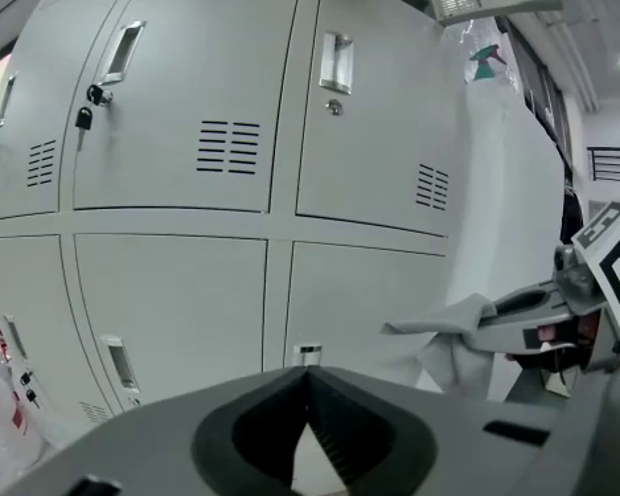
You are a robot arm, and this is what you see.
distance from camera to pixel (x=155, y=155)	19 centimetres
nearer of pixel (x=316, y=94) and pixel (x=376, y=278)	pixel (x=316, y=94)
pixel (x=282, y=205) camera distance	23 centimetres
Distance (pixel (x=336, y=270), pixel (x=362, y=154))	16 centimetres
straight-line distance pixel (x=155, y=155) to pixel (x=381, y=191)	28 centimetres
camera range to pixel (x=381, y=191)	26 centimetres
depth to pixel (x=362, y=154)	25 centimetres
